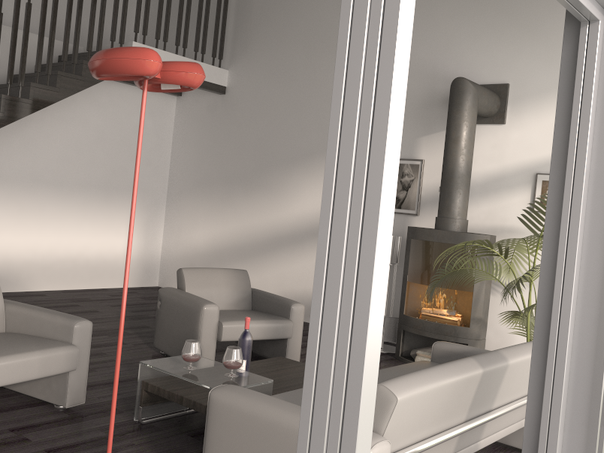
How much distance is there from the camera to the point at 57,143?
26.4 ft

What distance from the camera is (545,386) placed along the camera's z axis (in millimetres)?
2641

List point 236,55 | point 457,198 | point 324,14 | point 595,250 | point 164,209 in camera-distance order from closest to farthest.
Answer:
point 595,250
point 457,198
point 324,14
point 236,55
point 164,209

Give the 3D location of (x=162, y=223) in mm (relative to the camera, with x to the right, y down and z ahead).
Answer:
(-1954, -44, 9385)

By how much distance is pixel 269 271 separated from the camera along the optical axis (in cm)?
810

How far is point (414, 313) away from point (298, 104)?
2993 mm

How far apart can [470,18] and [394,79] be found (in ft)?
18.6

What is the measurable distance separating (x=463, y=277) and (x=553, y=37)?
2.48 metres

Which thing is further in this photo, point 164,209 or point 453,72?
point 164,209

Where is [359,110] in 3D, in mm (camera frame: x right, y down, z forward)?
(120, -242, 1383)

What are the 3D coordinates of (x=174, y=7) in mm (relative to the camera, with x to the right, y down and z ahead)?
(-1818, -3134, 9463)

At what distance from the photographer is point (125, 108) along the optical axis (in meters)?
8.72

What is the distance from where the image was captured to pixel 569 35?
2.68 meters

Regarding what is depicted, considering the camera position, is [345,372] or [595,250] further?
[595,250]

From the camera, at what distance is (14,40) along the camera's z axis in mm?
6529

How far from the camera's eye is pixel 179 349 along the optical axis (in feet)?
17.0

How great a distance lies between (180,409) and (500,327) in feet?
11.0

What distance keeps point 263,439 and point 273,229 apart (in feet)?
18.2

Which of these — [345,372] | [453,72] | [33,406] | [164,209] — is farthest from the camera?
[164,209]

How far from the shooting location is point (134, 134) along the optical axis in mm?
8877

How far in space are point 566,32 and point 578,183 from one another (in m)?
0.63

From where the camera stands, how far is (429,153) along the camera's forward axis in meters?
6.76

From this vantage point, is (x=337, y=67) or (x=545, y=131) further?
(x=545, y=131)
